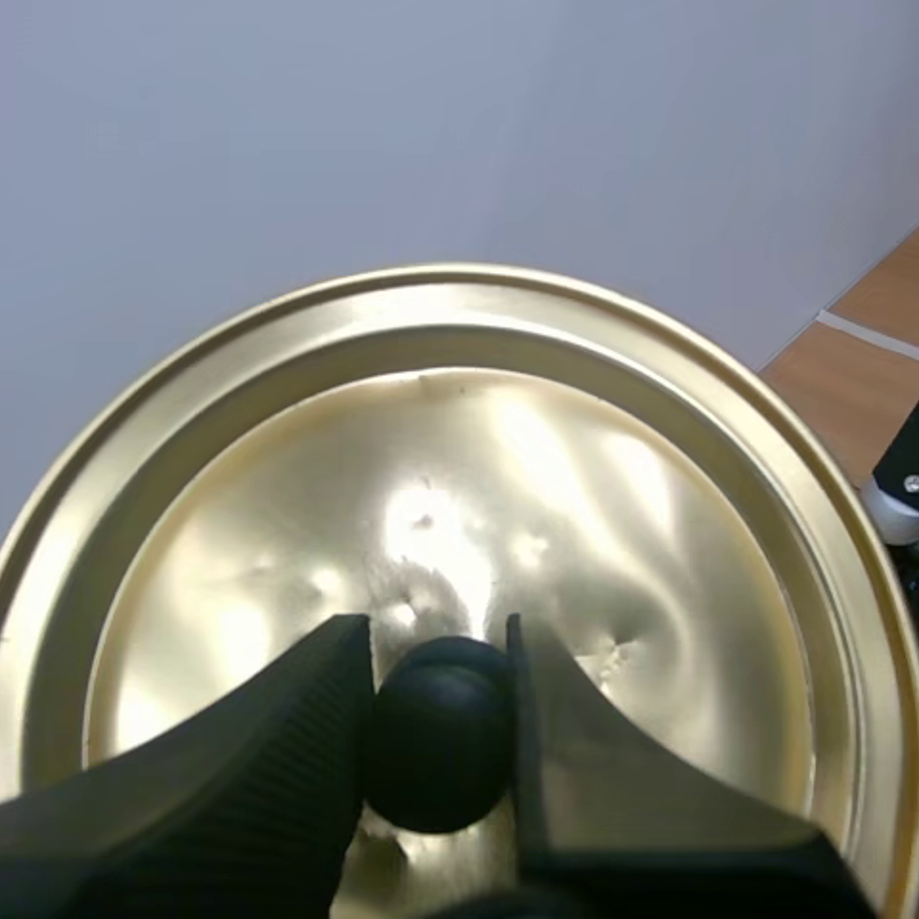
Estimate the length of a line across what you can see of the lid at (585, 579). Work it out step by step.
True span: about 15.9 cm
Edges: (20, 519), (904, 613)
Span in pixels = sqrt((904 - 20)^2 + (613 - 519)^2) = 889 px
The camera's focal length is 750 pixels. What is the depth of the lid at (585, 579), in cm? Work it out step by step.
Depth = focal length * true span / span in pixels = 750 * 15.9 / 889 = 13.4 cm
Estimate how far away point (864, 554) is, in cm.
13.3
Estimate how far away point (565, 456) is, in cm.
14.6
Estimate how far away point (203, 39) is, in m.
0.280
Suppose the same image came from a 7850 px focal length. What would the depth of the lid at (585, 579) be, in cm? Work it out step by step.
Depth = focal length * true span / span in pixels = 7850 * 15.9 / 889 = 140.4 cm
